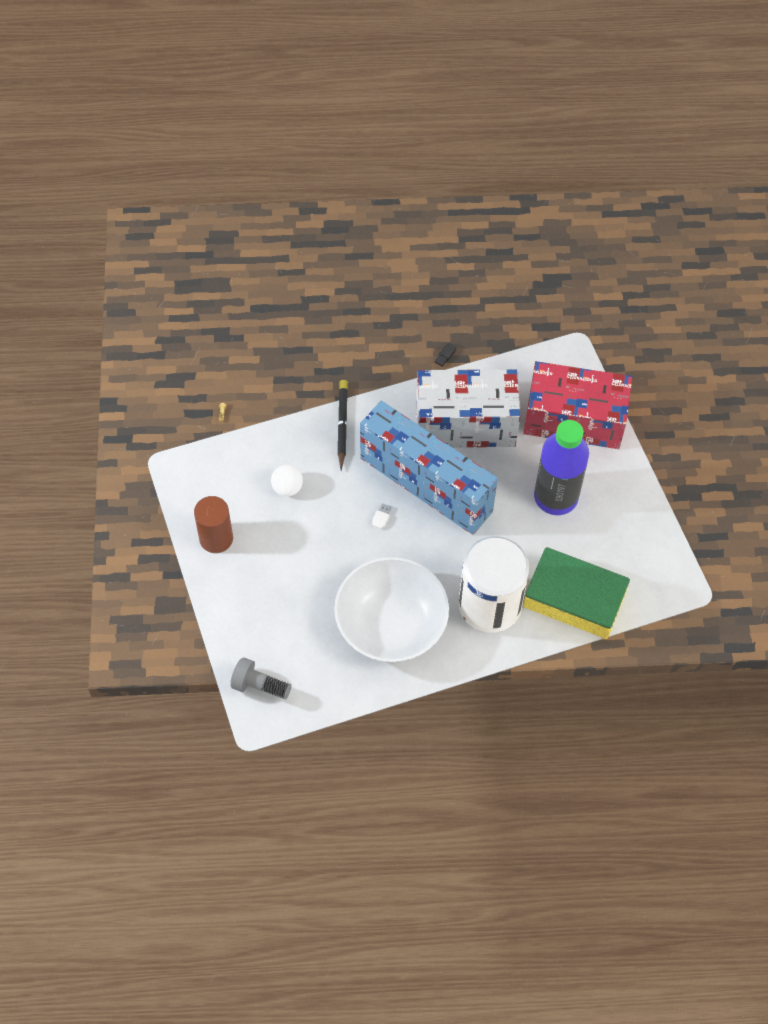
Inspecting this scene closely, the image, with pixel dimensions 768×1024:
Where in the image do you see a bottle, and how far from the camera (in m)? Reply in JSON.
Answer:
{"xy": [561, 469], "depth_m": 1.872}

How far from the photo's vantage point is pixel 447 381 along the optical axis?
1.970 meters

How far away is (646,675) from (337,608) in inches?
33.37

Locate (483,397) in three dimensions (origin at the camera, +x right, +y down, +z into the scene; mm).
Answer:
(120, -138, 1960)

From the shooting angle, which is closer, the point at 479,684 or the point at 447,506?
the point at 447,506

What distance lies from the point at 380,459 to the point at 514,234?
0.410 m

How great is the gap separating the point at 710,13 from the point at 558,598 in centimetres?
179.3

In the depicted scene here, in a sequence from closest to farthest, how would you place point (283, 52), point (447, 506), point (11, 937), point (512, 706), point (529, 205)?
1. point (447, 506)
2. point (529, 205)
3. point (11, 937)
4. point (512, 706)
5. point (283, 52)

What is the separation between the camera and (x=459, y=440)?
1.994 m

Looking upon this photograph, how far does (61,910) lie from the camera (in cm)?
237.5

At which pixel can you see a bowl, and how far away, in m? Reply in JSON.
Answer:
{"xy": [391, 609], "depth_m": 1.901}

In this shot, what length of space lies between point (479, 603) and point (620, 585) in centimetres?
17.7

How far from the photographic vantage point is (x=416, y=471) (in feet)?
6.310

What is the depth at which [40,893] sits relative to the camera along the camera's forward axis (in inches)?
93.96

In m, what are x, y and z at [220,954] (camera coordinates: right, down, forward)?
(-0.236, 0.640, 2.347)

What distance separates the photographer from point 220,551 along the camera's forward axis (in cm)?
193.5

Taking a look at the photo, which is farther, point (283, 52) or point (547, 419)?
point (283, 52)

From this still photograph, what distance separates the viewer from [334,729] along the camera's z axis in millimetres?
2511

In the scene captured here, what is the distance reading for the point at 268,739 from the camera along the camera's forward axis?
1829 millimetres
